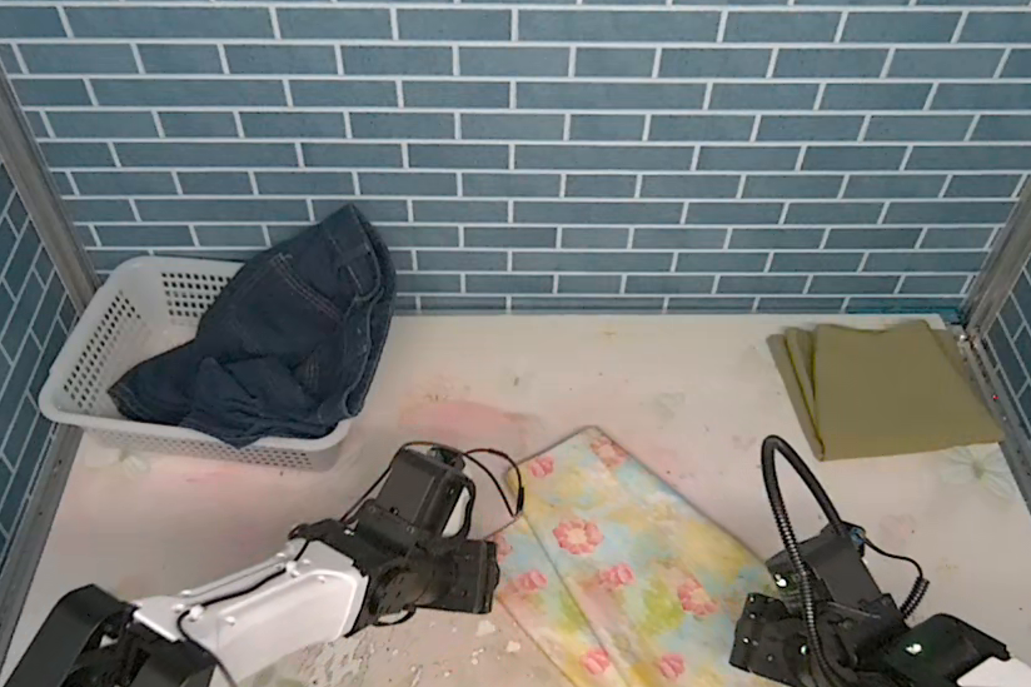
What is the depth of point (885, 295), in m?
1.272
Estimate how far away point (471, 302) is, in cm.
127.1
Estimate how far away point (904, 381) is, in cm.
114.1
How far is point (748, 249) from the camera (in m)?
1.202
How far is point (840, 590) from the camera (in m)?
0.659
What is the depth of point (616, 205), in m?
1.145
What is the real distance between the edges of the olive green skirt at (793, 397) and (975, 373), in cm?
23.2
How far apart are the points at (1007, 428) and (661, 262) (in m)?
0.498
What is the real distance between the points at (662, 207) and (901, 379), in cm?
36.9
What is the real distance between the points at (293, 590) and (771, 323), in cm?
84.0
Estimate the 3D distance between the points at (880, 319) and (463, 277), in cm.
57.5
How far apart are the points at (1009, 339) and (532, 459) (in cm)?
67.4
